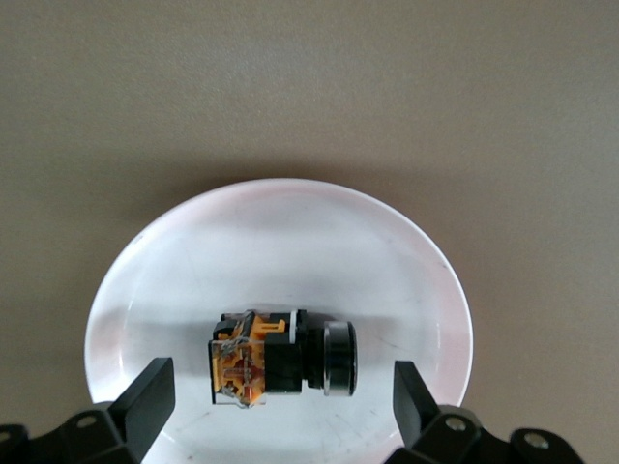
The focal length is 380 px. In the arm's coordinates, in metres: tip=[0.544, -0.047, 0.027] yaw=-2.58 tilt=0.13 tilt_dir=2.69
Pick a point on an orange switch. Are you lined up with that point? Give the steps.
Orange switch: at (280, 356)
Spot straight below the gripper: (287, 364)
Gap right in the picture ≈ -0.003 m
Gap up in the picture ≈ 0.004 m
Picture right, in the arm's axes = (cos(yaw), sin(yaw)) = (cos(-2.58), sin(-2.58)) = (-0.846, -0.533)
Picture up, in the arm's axes = (-sin(yaw), cos(yaw)) = (0.533, -0.846)
Move = gap right × picture right + gap up × picture up = -0.003 × (-0.846, -0.533) + 0.004 × (0.533, -0.846) = (0.005, -0.002) m
Target = tip + move = (0.544, -0.047) + (0.005, -0.002) = (0.549, -0.049) m
Length of the move = √(0.005² + (-0.002)²) = 0.005 m
Lined up (within 0.02 m)? 0.005 < 0.02, so yes
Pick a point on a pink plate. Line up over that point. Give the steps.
Pink plate: at (193, 250)
Spot straight below the gripper: (287, 364)
Gap right in the picture ≈ -0.043 m
Gap up in the picture ≈ 0.048 m
Picture right, in the arm's axes = (cos(yaw), sin(yaw)) = (cos(-2.58), sin(-2.58)) = (-0.846, -0.533)
Picture up, in the arm's axes = (-sin(yaw), cos(yaw)) = (0.533, -0.846)
Move = gap right × picture right + gap up × picture up = -0.043 × (-0.846, -0.533) + 0.048 × (0.533, -0.846) = (0.062, -0.018) m
Target = tip + move = (0.544, -0.047) + (0.062, -0.018) = (0.606, -0.065) m
Length of the move = √(0.062² + (-0.018)²) = 0.065 m
Lined up to begin with (within 0.02 m)? 0.065 ≥ 0.02, so no
